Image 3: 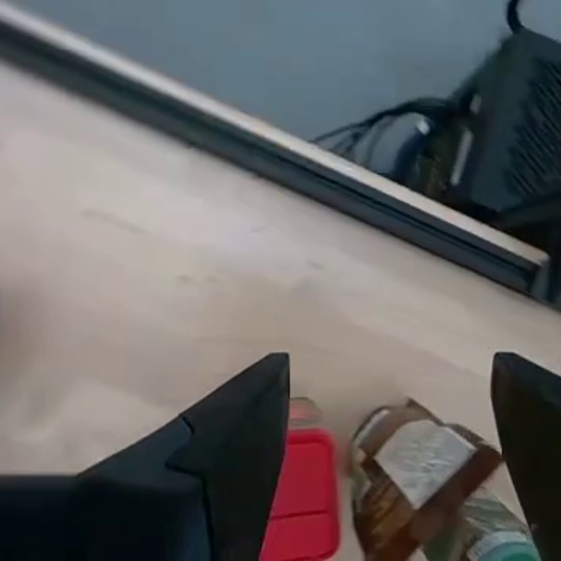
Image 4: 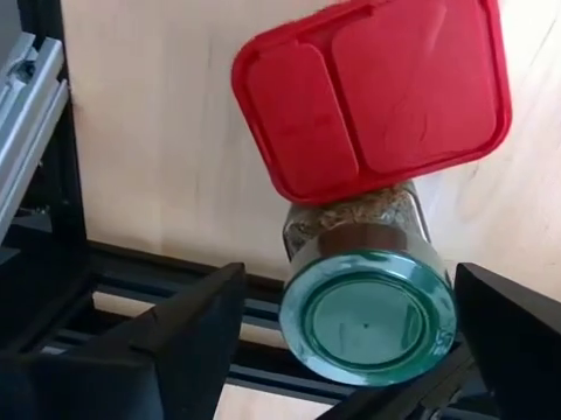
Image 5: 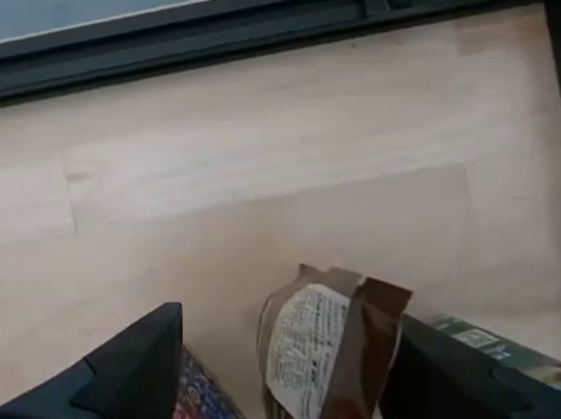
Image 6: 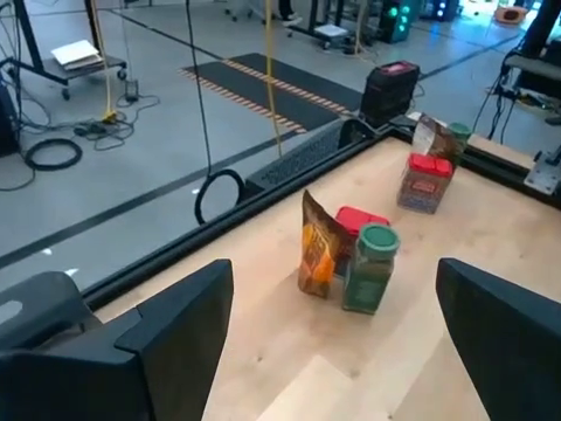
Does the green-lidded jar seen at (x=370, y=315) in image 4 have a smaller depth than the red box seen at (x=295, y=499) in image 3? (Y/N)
Y
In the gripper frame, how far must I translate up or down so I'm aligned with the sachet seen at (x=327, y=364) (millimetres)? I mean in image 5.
6 mm down
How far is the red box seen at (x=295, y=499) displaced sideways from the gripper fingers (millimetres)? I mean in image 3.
33 mm left
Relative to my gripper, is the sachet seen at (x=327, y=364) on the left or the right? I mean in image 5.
right
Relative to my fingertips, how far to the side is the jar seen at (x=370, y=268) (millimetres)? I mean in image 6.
68 mm right
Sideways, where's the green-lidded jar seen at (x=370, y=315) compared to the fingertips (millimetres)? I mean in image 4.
3 mm right
